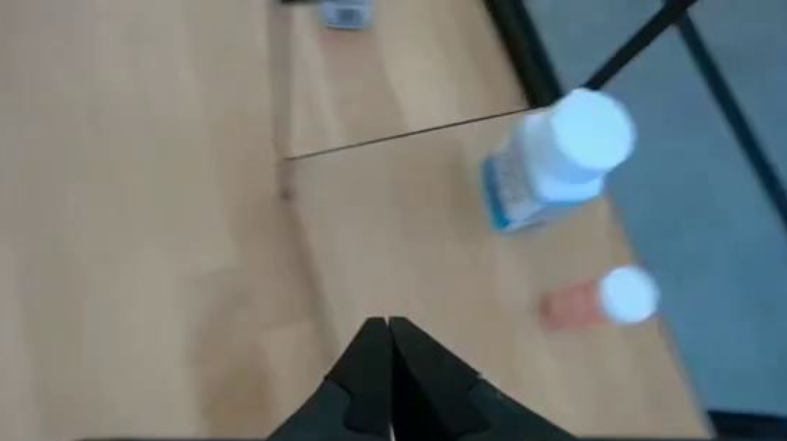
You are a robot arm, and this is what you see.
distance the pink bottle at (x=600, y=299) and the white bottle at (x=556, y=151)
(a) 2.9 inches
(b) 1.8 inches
a

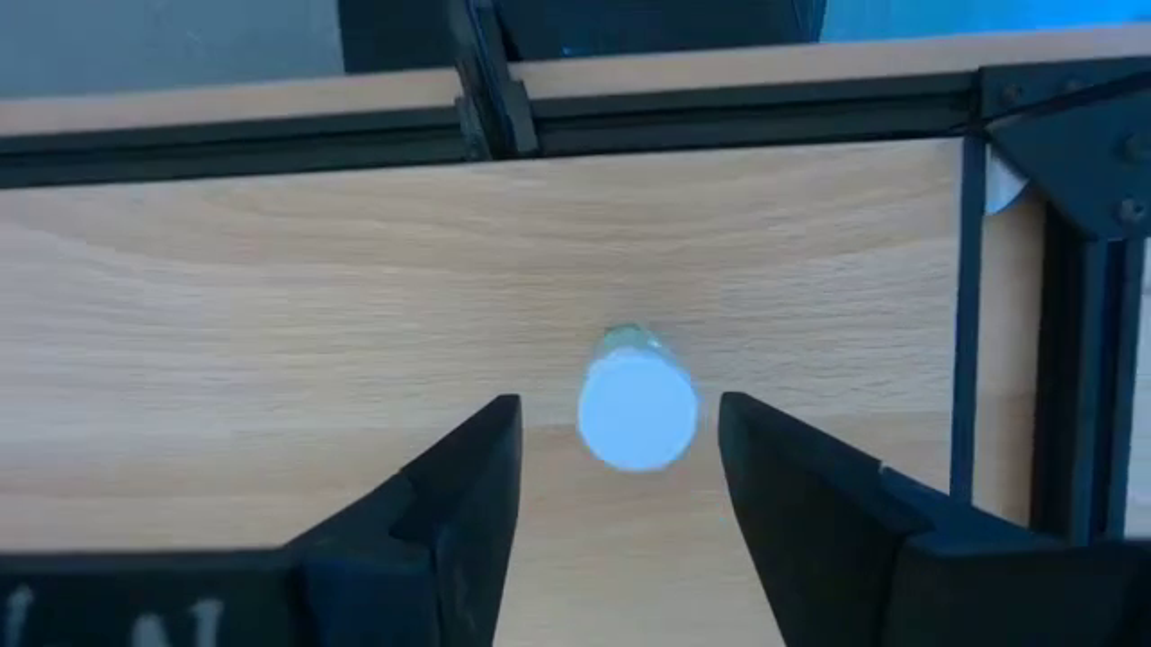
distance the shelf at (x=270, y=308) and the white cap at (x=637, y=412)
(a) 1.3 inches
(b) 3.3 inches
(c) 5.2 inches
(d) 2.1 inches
c

